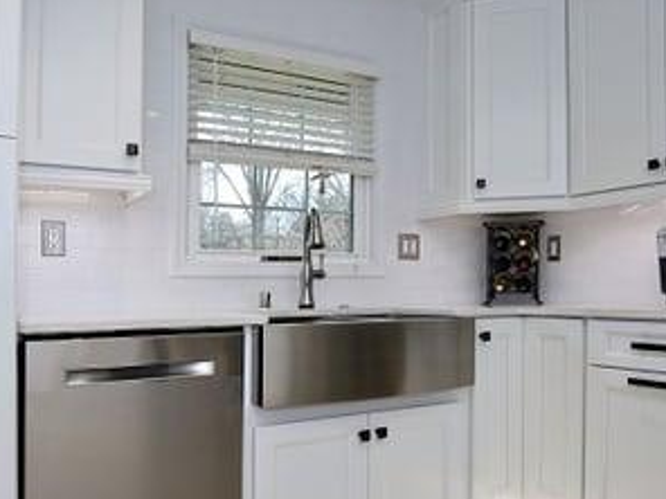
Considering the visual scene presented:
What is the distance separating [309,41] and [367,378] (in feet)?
5.15

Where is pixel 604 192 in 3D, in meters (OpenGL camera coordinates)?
(1.11, 0.23, -2.80)

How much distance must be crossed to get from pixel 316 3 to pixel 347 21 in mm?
171

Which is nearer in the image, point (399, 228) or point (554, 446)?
point (554, 446)

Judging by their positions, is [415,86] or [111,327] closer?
[111,327]

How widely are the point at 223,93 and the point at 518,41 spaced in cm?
131

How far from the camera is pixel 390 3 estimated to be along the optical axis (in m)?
3.25

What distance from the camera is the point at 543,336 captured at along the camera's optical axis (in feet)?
8.79

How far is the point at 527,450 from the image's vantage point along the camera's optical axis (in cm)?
267

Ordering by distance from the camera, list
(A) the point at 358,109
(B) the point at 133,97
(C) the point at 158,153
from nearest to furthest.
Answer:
(B) the point at 133,97
(C) the point at 158,153
(A) the point at 358,109

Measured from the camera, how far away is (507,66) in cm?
302

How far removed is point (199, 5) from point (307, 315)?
4.40ft

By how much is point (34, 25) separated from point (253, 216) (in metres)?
1.13

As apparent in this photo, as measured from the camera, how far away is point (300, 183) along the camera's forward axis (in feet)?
9.86

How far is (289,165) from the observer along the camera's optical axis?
2.90 meters

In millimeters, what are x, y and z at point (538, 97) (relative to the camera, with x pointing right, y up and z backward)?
(893, 650, -2989)

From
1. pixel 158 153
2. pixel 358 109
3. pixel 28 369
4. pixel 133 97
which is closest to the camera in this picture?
pixel 28 369

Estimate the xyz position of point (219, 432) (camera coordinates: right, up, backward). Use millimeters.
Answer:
(-352, -567, -1960)

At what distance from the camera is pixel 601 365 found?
8.05 feet

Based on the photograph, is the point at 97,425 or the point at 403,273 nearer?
the point at 97,425

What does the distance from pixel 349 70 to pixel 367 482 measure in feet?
5.99

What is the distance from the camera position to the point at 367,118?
10.4 ft

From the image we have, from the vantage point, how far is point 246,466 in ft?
6.77
